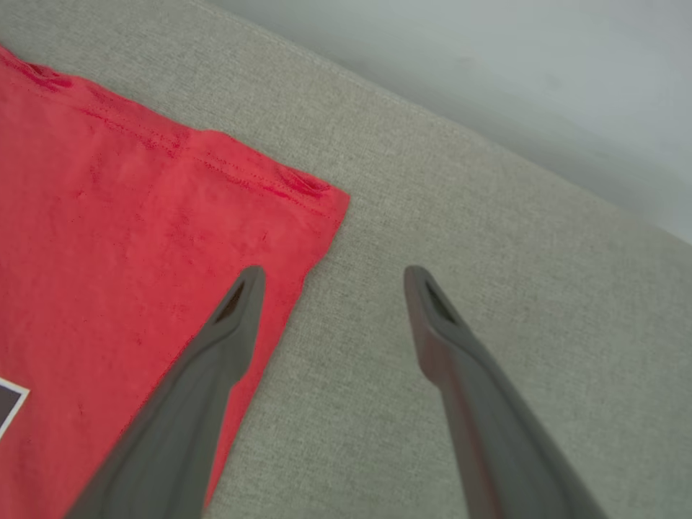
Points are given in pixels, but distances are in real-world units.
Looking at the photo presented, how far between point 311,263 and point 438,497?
13.8 cm

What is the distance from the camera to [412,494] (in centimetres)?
18.0

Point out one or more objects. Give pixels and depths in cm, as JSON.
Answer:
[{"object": "pale wall", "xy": [520, 72], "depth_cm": 30.1}]

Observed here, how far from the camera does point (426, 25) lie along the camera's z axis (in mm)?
293

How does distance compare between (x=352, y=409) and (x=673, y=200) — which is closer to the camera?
(x=352, y=409)

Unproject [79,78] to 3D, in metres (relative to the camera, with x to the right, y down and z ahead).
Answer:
(-0.141, -0.096, 0.175)

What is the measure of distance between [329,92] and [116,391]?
193mm

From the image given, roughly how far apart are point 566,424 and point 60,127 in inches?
12.51

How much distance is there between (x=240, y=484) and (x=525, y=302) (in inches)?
7.09

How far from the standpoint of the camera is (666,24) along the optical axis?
0.731 feet

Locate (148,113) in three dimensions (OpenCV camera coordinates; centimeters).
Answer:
(-10.5, -7.8, 17.9)

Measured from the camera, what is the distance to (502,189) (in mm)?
219

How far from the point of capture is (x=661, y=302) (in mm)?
234

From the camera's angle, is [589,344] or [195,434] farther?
[589,344]

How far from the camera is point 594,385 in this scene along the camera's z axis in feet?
0.69

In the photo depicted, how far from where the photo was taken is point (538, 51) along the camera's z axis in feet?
0.91

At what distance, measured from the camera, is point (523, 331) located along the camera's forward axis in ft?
0.67

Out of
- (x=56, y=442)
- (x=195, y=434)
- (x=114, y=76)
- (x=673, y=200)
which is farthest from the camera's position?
(x=673, y=200)
